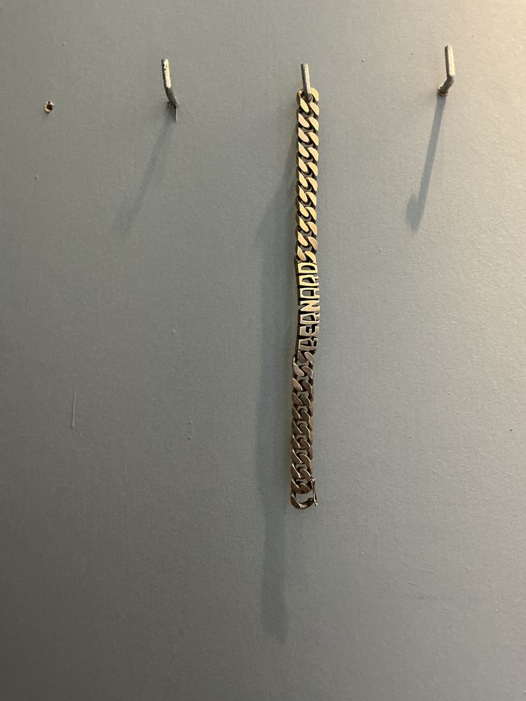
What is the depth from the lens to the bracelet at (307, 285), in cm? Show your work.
Edge pixels: (307, 65), (299, 509)
Physical span across the line of sight: about 22.5 cm
Span in pixels = sqrt((307 - 299)^2 + (509 - 65)^2) = 444 px
Focal length: about 570 px
Distance from the camera = focal length * physical span / span in pixels = 570 * 22.5 / 444 = 28.9 cm
